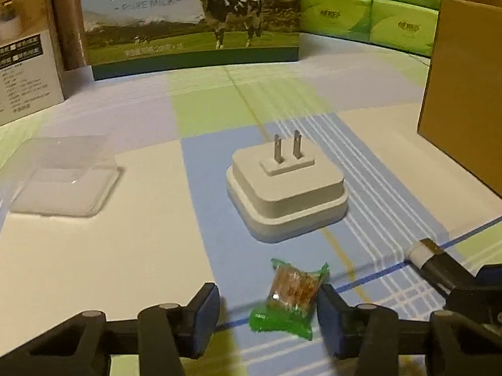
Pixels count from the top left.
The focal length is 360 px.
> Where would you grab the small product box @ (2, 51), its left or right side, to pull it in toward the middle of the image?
right
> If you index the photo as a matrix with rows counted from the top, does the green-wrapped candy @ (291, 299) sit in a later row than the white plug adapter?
yes
